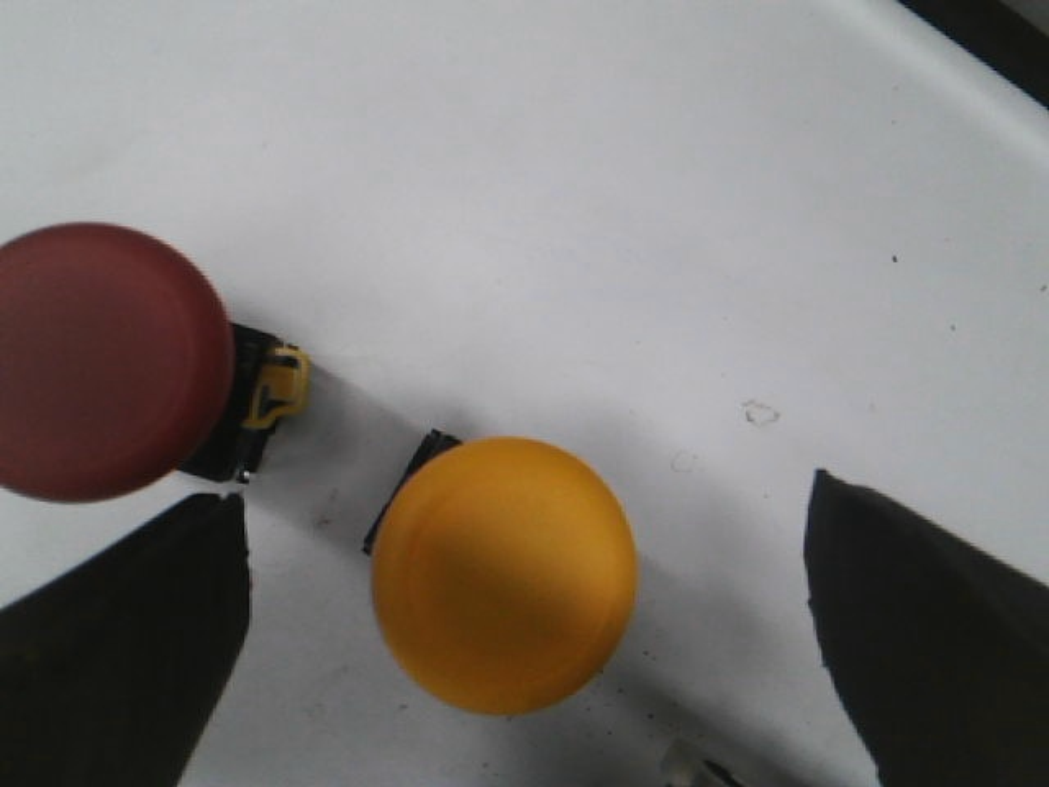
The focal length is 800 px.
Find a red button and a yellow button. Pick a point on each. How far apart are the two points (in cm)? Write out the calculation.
Red button: pixel (115, 328), depth ~ 10.9 cm
Yellow button: pixel (504, 561), depth ~ 11.4 cm
Difference across the image ~ 6.2 cm
Depth difference = 11.4 - 10.9 = 0.5 cm
Total distance = sqrt(difference across the image**2 + depth difference**2) = sqrt(6.2**2 + 0.5**2) = 6.2 cm
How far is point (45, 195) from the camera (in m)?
0.181
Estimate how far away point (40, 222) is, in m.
0.181
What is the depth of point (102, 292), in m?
0.110
